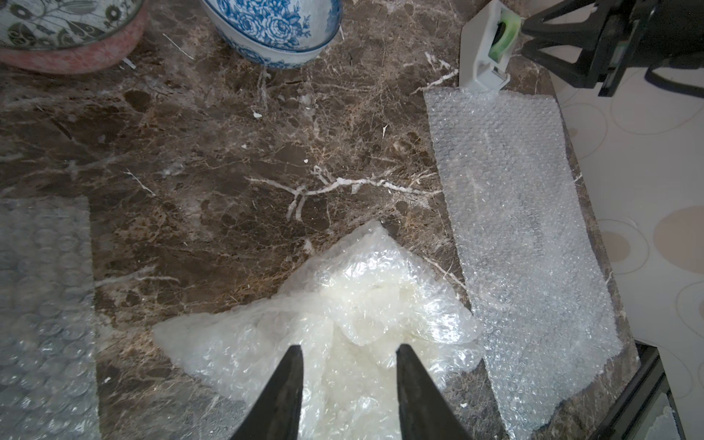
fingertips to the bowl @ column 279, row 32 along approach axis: 22 centimetres.
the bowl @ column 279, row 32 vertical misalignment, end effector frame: Up by 13 centimetres.
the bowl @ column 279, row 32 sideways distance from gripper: Left by 6 centimetres.
